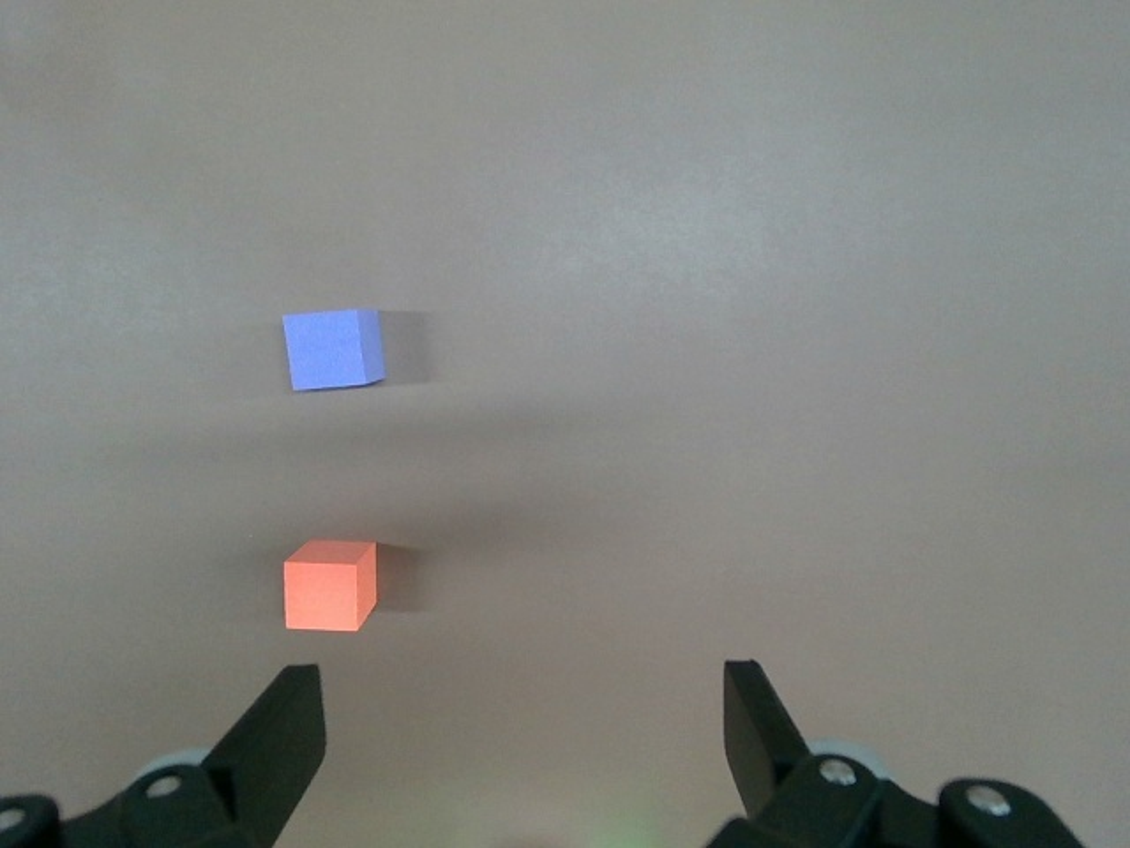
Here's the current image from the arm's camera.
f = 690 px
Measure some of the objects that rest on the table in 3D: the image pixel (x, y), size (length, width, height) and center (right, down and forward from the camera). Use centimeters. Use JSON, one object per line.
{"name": "blue cube", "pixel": [332, 348], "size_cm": [6.6, 5.9, 6.2], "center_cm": [-18.5, -6.3, 56.7]}
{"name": "orange cube", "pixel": [329, 585], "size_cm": [6.9, 6.6, 5.8], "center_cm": [-20.1, 13.7, 60.2]}

